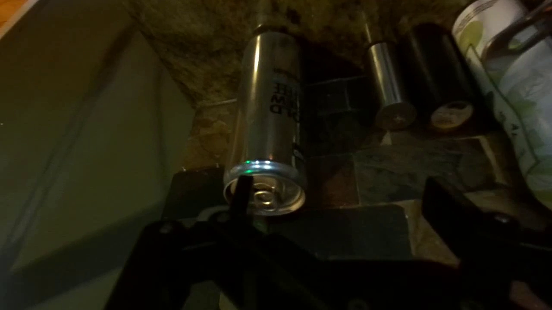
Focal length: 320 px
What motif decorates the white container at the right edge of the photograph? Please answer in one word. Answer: Leaves
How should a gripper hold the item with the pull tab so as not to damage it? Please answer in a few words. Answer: Gently around its sides, without crushing.
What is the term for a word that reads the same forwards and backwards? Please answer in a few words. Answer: It is called a palindrome.
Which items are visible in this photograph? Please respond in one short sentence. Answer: A silver can, a slim metal cylinder, a black cylinder, a white printed container and dark gripper parts are visible on a tiled surface.
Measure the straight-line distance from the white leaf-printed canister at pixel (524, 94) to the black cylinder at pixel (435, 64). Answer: 69 millimeters
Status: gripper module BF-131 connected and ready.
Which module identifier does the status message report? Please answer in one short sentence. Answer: The status message reports module BF-131.
